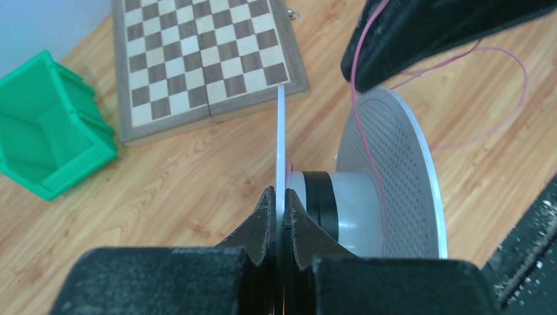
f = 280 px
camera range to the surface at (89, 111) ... 41.7 centimetres
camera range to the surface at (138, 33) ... 46.2 centimetres
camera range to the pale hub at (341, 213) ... 17.0 centimetres
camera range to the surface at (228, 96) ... 40.3 centimetres
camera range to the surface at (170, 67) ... 43.3 centimetres
